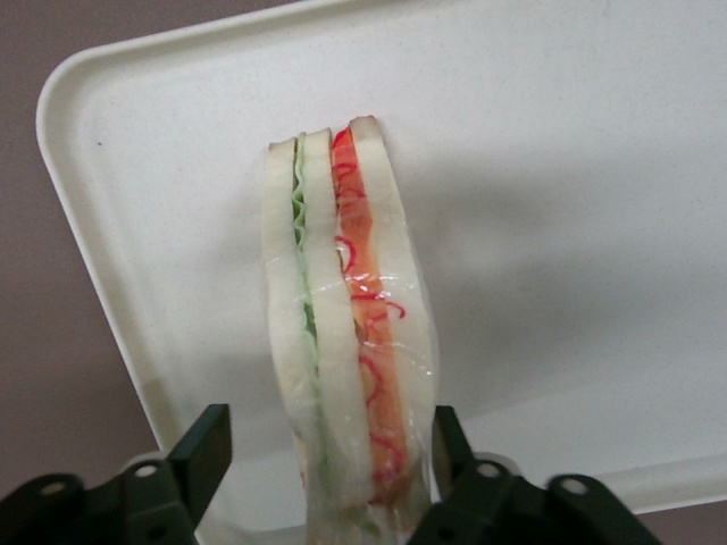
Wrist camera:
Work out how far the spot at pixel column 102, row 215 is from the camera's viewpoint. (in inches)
7.6
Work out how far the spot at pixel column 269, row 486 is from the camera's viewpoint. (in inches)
9.3
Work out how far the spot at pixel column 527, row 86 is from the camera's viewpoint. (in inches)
7.1
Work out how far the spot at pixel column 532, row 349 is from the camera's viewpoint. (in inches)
8.5
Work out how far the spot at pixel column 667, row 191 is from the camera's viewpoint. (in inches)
7.7
